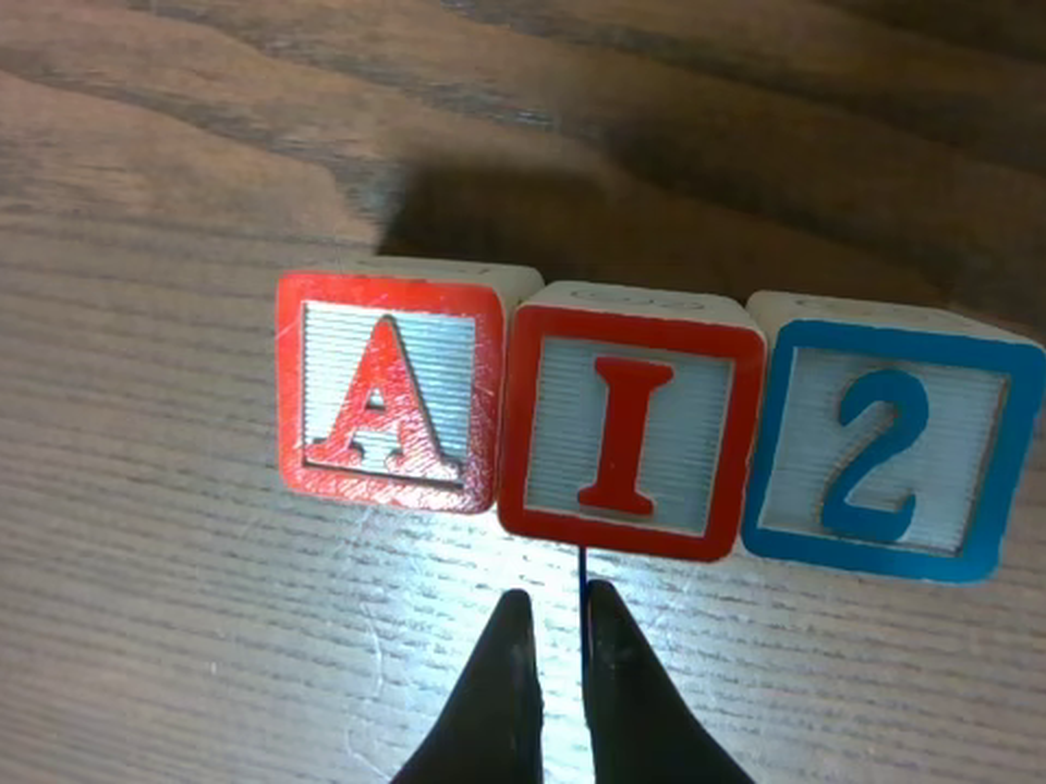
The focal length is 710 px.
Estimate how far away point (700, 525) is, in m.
0.086
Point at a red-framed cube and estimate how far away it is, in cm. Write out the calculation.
Pixel: (635, 360)
Edges: (506, 402), (752, 434)
Size in the image = √((752 - 506)² + (434 - 402)²) = 248 px
Actual size ≈ 2.9 cm
Distance from the camera = focal length × actual size / size in the image = 710 × 2.9 / 248 = 8.3 cm
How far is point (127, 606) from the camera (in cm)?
14.1
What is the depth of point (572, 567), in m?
0.124
